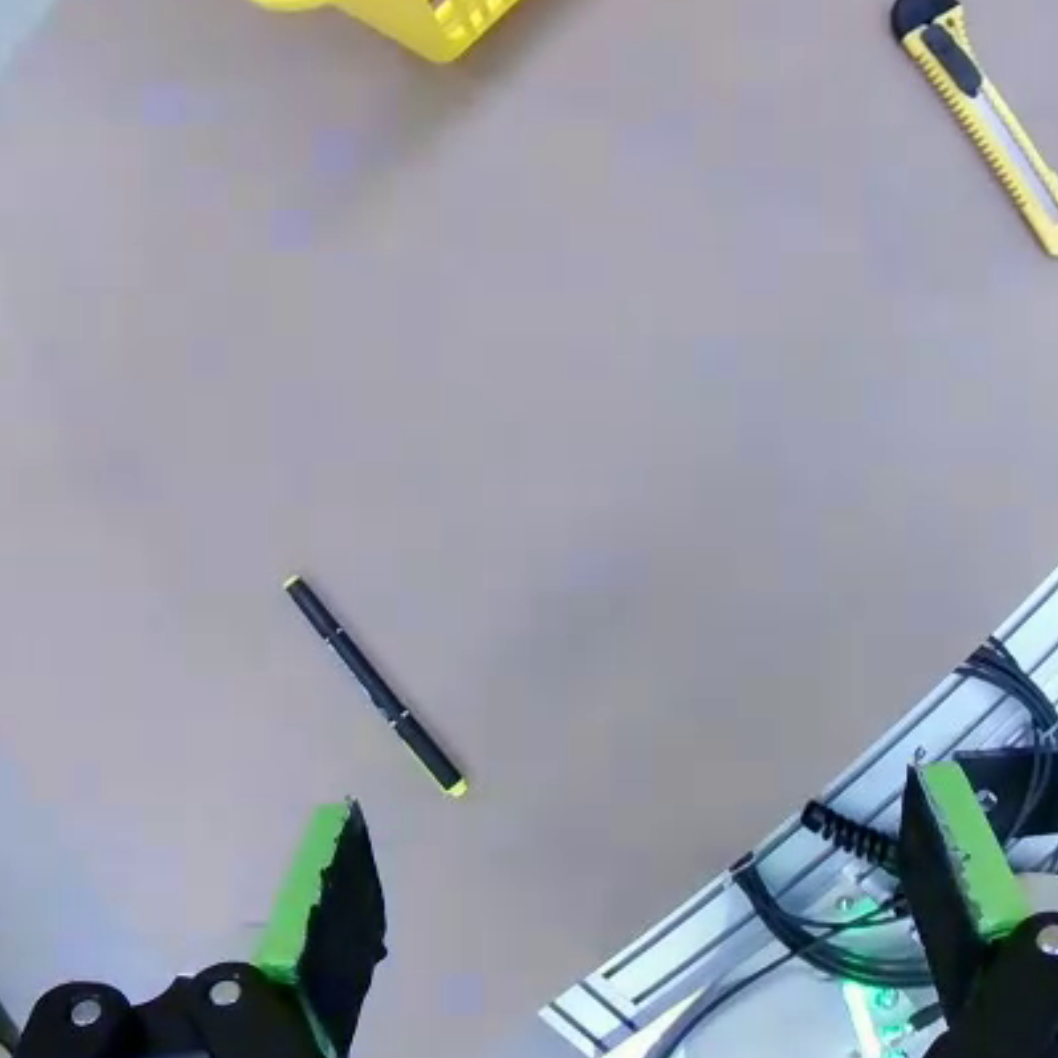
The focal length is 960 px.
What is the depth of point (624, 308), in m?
0.424
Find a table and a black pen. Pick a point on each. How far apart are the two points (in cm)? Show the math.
Table: pixel (648, 452), depth ≈ 43.0 cm
Black pen: pixel (377, 690), depth ≈ 45.2 cm
Gap across the image ≈ 17.0 cm
Depth gap = 45.2 − 43.0 = 2.2 cm
Straight-line distance = √(gap across the image² + depth gap²) = √(17.0² + 2.2²) = 17.1 cm
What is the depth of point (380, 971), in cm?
47.9
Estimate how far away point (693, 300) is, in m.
0.420
